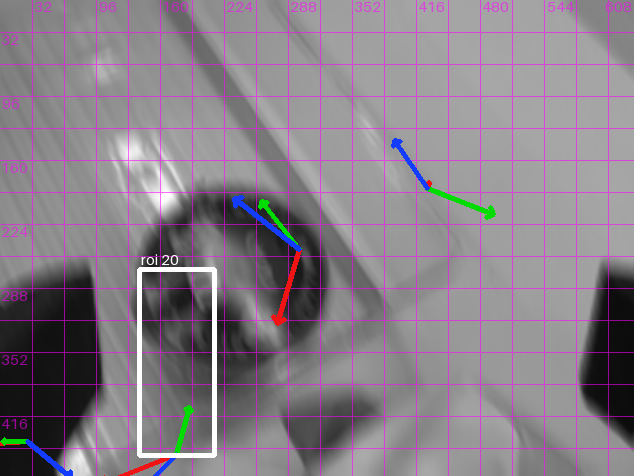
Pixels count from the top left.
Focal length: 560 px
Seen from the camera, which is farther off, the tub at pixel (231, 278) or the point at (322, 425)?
point at (322, 425)
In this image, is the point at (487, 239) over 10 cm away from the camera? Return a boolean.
True
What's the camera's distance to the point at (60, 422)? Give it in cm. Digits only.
8.0
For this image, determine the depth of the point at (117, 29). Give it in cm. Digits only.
31.8
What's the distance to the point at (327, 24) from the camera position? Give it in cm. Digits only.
34.5
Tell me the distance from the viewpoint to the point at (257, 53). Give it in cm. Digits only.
32.6
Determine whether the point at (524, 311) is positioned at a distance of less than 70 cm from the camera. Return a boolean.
True
